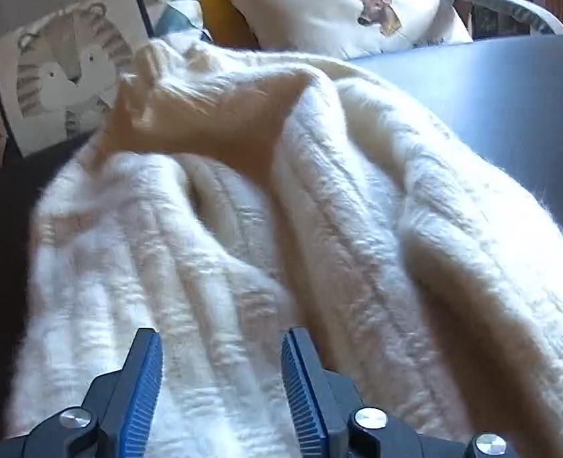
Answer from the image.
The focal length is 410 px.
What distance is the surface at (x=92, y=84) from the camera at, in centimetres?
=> 67.2 centimetres
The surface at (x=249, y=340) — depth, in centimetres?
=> 15.4 centimetres
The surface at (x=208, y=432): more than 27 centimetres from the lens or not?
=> no
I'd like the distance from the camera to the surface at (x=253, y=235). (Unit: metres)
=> 0.201 metres
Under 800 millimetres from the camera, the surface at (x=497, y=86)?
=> yes
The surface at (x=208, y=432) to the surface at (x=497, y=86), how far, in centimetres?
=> 40.9 centimetres
